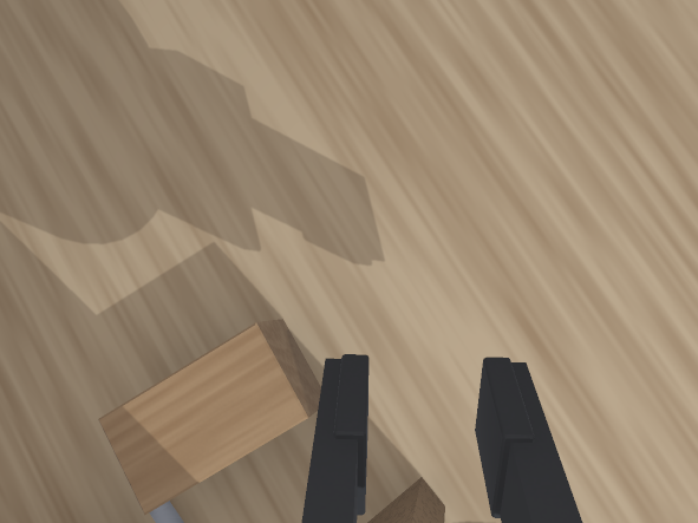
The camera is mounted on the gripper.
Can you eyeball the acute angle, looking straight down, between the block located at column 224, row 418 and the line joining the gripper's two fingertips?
Approx. 32 degrees.
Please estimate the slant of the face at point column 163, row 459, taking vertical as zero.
Approx. 90 degrees.
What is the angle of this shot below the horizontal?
Approx. 79 degrees.
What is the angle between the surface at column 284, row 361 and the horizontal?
Approx. 89 degrees.
